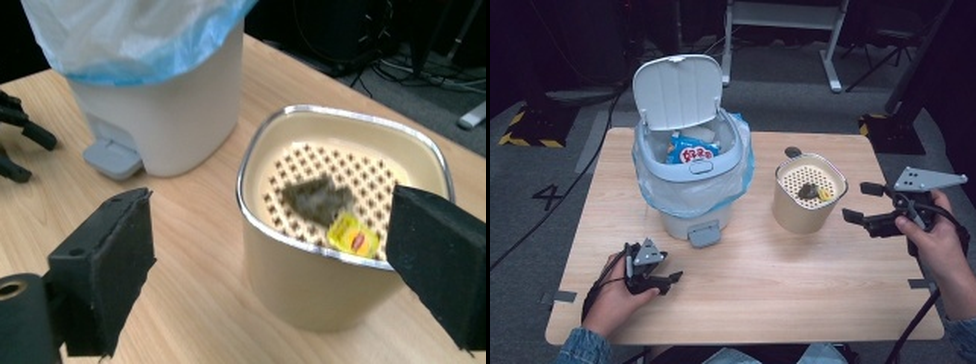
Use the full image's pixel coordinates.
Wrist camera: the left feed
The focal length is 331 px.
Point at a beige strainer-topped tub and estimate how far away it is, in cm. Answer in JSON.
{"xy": [313, 287], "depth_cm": 21.7}
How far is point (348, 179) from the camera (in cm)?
26.2
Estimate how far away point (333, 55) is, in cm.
180.5
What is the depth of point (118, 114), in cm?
32.9
